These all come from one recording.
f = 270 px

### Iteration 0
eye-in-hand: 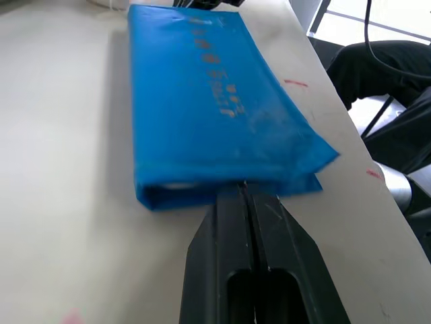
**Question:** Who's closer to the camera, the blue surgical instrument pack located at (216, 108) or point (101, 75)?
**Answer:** The blue surgical instrument pack located at (216, 108).

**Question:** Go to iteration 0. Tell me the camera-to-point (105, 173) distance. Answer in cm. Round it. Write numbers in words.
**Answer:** Eleven centimetres.


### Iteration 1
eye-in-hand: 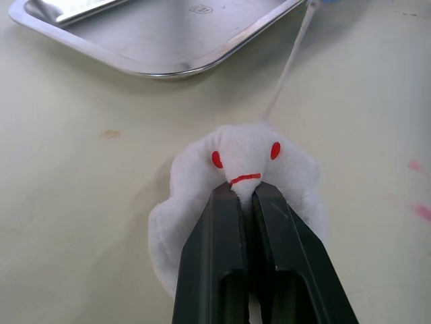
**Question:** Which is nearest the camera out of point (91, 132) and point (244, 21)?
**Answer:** Point (91, 132).

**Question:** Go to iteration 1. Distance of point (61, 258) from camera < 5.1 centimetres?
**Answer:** No.

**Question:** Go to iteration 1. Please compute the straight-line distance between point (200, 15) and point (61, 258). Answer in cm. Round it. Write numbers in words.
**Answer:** Twenty-four centimetres.

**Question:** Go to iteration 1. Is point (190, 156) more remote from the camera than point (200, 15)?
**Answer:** No.

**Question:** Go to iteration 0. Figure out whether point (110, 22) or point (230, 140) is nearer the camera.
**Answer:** Point (230, 140).

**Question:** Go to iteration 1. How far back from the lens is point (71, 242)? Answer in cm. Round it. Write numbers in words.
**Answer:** Eleven centimetres.

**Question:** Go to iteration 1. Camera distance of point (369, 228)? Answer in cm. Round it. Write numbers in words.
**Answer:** Twelve centimetres.

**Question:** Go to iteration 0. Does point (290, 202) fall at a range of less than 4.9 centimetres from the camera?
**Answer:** No.

